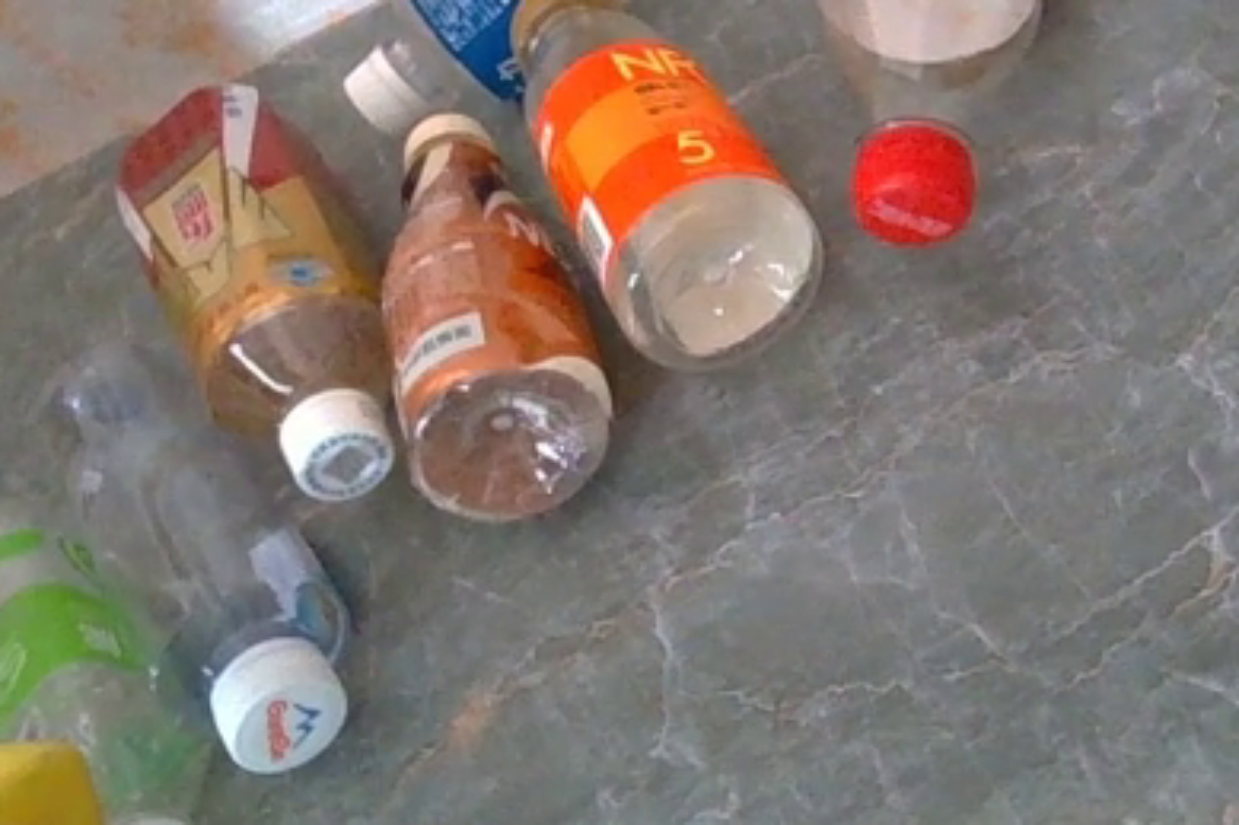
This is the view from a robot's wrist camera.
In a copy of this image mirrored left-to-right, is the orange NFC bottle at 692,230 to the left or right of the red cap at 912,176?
right
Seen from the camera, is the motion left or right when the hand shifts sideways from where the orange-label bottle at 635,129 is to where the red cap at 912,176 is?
right
